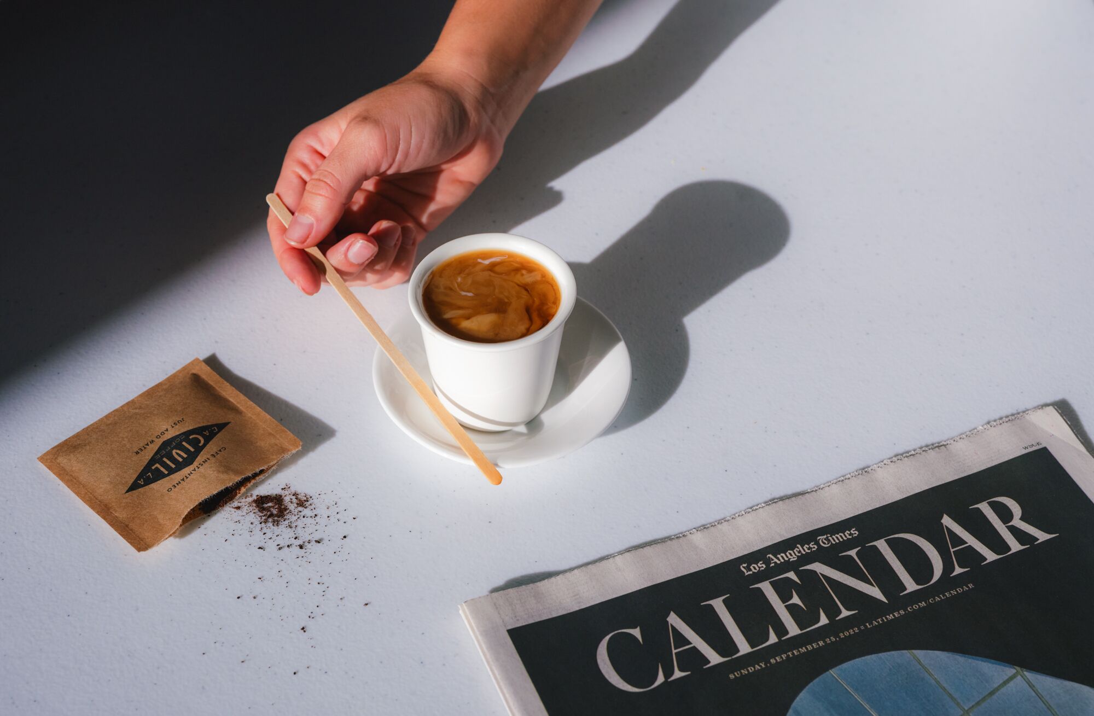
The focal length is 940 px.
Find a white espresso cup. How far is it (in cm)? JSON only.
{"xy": [493, 365], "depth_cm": 39.0}
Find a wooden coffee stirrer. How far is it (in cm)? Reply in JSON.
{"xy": [393, 351], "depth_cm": 42.7}
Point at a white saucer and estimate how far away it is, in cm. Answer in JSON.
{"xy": [545, 431], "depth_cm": 43.7}
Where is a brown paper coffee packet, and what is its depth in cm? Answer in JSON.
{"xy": [169, 454], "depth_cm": 42.7}
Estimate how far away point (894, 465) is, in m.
0.435
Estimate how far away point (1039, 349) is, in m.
0.482
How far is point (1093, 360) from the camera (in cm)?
47.8
